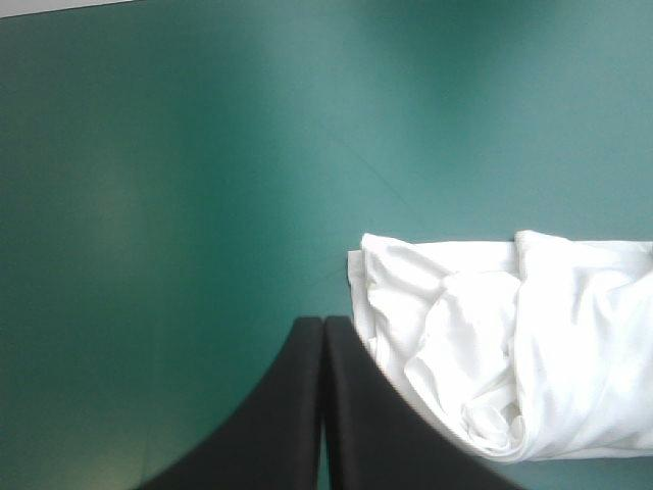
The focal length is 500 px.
Question: Judging from the image, how far is the T-shirt at (510, 338) from the spot at pixel (312, 446)? Answer in mm. Digits only.
Answer: 362

Question: closer to camera: the T-shirt at (510, 338) or the spot at pixel (270, 169)?
Answer: T-shirt at (510, 338)

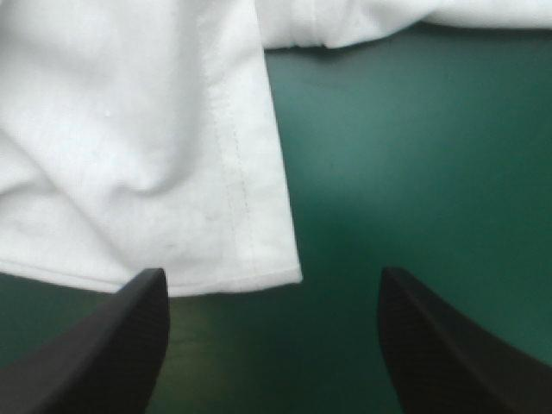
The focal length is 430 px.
Question: Judging from the image, how far is the spot at pixel (272, 285) from the shirt at (129, 129)? Answer in mm. Digits only.
Answer: 75

Question: closer to camera: the shirt at (129, 129) or the spot at pixel (435, 364)?
Answer: spot at pixel (435, 364)

